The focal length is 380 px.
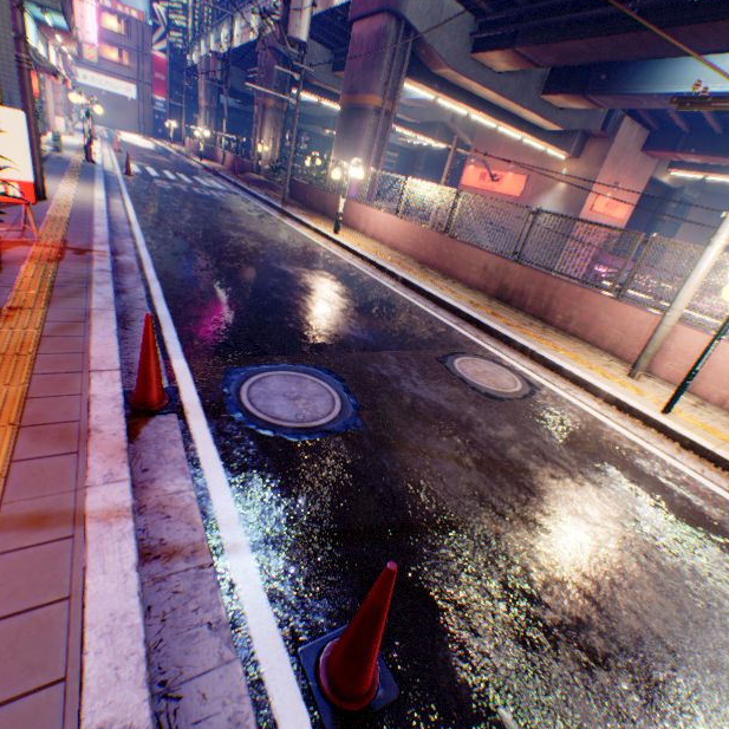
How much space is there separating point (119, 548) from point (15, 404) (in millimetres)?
1540

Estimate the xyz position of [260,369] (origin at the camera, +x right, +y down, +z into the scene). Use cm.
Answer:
(-120, 5, 435)

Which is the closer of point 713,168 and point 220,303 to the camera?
point 220,303

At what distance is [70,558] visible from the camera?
1878 millimetres

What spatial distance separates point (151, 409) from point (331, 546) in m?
1.93

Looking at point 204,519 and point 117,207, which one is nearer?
point 204,519

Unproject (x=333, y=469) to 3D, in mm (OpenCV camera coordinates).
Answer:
(-260, 885, 3182)

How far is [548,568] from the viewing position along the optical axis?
2.80m

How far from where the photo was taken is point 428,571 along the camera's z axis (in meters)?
2.54

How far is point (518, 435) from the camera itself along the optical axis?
441 centimetres

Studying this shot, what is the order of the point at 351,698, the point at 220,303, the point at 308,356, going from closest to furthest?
the point at 351,698 < the point at 308,356 < the point at 220,303

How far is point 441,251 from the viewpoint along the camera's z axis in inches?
439

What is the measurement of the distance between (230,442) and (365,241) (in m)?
11.4

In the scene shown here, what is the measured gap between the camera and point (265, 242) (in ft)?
33.9

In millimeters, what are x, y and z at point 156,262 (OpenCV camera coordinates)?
(-3721, -1817, 6740)

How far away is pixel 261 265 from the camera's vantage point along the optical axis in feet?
27.0

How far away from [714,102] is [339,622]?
8110 millimetres

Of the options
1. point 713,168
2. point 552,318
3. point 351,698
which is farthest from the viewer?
point 713,168

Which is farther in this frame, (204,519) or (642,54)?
(642,54)

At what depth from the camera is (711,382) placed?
6.28 m

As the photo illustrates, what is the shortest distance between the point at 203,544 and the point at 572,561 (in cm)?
269

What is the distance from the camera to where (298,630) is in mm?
2034

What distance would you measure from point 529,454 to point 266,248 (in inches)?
320
